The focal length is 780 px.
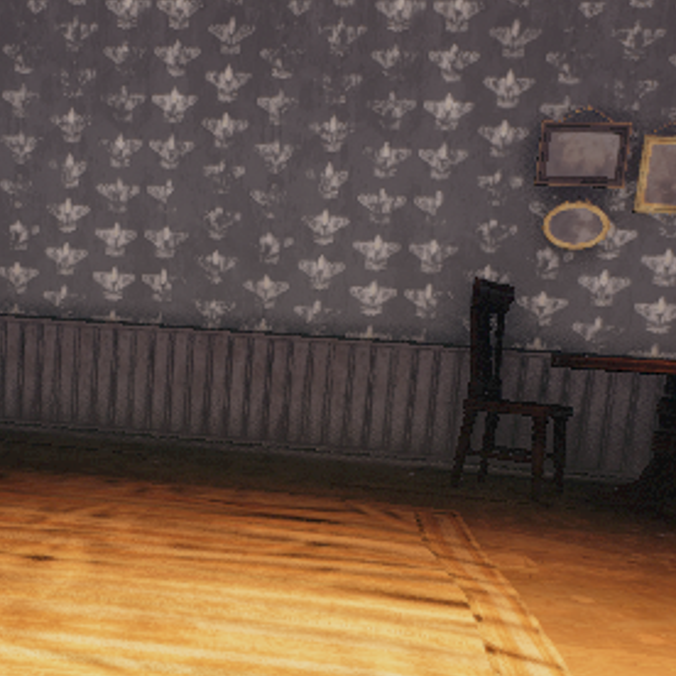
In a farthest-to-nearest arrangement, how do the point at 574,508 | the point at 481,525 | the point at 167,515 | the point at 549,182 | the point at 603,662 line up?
the point at 549,182 → the point at 574,508 → the point at 481,525 → the point at 167,515 → the point at 603,662

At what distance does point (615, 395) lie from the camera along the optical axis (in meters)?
5.99

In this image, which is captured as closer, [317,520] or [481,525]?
[317,520]

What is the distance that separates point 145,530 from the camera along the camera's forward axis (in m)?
2.70

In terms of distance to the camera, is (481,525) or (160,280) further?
(160,280)

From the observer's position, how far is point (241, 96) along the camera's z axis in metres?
6.11

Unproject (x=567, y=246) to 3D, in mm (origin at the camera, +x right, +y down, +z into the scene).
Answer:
(1569, -591, 6023)

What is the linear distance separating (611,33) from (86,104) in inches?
148

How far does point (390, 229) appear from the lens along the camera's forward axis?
239 inches

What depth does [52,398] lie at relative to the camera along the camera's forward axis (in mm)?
6020

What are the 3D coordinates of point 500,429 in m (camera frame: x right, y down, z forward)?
(1.17, 0.72, 5.99)

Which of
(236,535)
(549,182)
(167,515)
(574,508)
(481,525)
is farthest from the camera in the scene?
(549,182)

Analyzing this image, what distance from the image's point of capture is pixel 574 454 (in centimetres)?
598

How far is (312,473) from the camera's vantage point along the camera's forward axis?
15.5ft

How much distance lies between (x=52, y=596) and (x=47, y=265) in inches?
183

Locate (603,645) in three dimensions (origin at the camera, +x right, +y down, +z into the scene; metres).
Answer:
(0.71, 0.84, 2.15)

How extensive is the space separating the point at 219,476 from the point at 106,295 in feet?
7.81

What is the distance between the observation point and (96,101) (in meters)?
6.12

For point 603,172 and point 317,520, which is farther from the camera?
point 603,172

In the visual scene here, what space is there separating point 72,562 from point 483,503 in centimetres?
258

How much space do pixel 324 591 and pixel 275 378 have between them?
3871 millimetres

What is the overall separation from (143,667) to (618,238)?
5.27 m

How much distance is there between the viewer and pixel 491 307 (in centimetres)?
498
